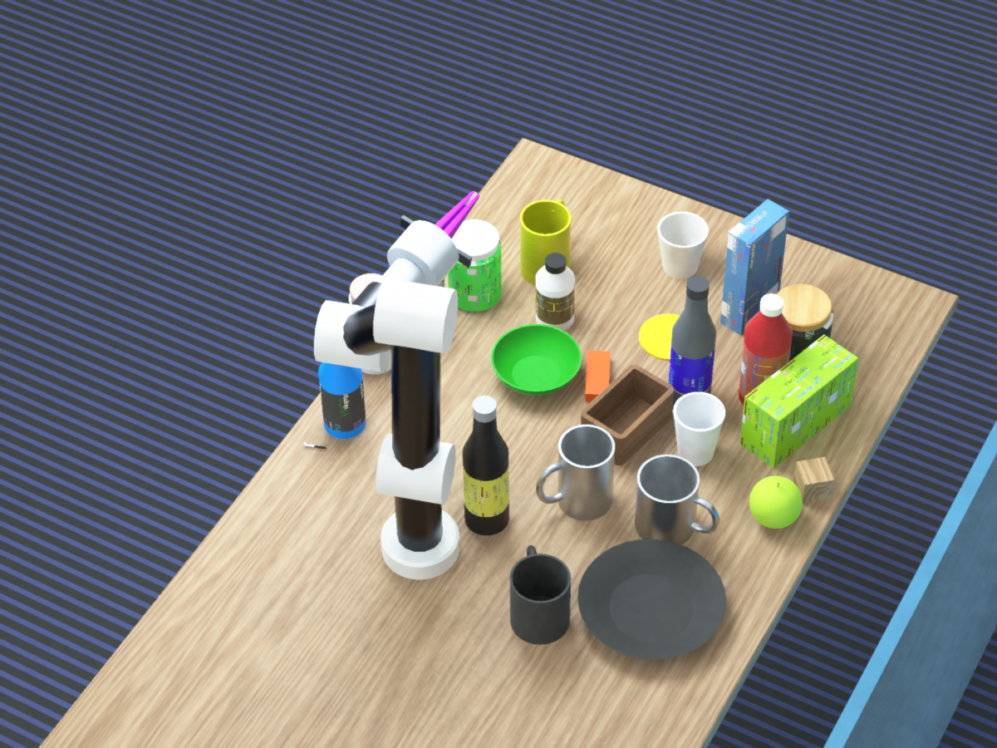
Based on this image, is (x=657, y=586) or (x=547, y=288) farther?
(x=547, y=288)

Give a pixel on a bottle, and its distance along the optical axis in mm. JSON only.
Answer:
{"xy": [693, 343], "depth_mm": 3063}

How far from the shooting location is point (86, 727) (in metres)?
2.84

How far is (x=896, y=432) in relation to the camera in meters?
4.10

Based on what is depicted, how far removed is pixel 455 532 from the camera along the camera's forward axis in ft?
9.82

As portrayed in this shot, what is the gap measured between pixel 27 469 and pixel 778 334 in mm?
1583

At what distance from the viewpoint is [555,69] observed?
476.5cm

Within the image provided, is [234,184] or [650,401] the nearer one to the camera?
[650,401]

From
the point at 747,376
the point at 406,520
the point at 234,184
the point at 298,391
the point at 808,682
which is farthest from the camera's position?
the point at 234,184

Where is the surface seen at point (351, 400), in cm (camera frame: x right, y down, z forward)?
(-20.0, 3.5, 309.1)

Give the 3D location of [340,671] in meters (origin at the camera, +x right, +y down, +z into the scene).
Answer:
(-0.200, 0.377, 2.890)

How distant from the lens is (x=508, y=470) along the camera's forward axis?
297.5 cm

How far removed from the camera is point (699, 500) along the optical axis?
2962 mm

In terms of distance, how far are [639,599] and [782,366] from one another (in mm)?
396

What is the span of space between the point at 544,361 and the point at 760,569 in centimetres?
46.0

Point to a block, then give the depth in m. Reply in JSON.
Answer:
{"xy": [596, 373], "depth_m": 3.199}

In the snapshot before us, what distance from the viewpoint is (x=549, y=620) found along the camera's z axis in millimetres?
2878

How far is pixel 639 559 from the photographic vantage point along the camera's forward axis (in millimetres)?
2988

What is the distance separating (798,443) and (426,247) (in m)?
0.60
